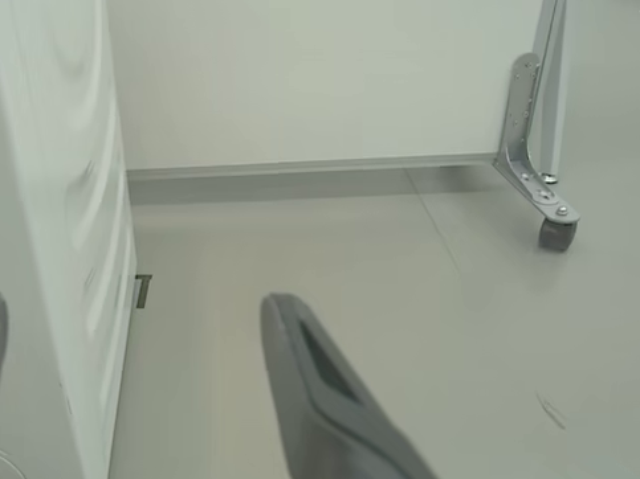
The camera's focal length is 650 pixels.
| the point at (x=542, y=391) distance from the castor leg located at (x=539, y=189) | 34.4 centimetres |
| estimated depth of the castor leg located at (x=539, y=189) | 95.7 centimetres |
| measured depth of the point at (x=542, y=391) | 68.6 centimetres |
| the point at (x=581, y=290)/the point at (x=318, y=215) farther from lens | the point at (x=318, y=215) |
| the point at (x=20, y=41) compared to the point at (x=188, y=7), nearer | the point at (x=20, y=41) |
